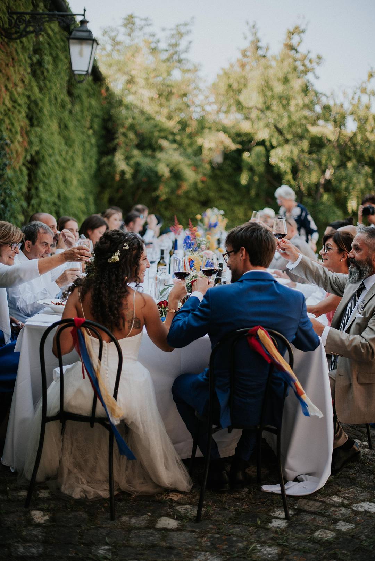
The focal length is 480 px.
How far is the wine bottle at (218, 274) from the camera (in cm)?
354.6
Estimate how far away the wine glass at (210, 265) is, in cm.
280.9
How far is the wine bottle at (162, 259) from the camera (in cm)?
469.5
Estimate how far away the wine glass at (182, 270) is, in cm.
280.7
